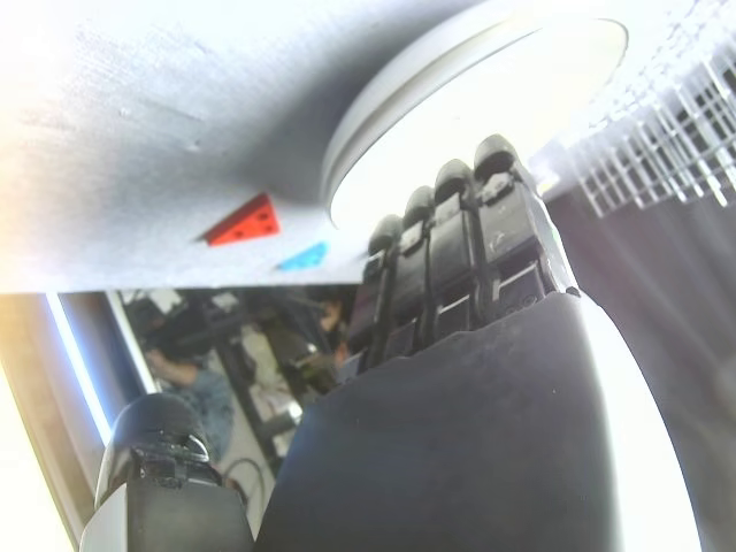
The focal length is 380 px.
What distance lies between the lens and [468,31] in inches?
5.57

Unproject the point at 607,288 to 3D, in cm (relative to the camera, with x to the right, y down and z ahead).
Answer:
(52.5, -1.3, 92.9)

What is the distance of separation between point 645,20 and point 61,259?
1.292ft

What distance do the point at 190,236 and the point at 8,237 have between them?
91 mm

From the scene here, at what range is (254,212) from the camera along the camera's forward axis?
236 millimetres

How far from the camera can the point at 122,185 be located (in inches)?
6.54

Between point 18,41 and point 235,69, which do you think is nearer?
point 18,41

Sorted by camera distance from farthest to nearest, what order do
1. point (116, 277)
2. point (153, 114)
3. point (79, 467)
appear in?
point (79, 467)
point (116, 277)
point (153, 114)

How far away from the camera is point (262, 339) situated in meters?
2.212

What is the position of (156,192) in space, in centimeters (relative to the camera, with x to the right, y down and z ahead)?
(-11.5, -4.9, 18.3)

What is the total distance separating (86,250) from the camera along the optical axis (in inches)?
7.73

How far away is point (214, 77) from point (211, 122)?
2.4cm

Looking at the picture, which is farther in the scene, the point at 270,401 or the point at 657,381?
the point at 270,401

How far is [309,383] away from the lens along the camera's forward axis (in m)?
2.217

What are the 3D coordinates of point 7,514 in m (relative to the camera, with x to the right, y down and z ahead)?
(-0.356, 0.204, 0.333)

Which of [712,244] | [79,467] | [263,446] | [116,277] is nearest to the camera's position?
[116,277]

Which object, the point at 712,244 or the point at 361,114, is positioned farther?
the point at 712,244

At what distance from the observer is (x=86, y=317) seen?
18.72 inches

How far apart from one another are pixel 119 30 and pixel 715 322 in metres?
1.069

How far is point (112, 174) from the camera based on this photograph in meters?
0.157

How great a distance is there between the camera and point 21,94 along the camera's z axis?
0.107 meters

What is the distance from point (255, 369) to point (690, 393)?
6.595ft

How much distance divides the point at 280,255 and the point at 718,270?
918 mm
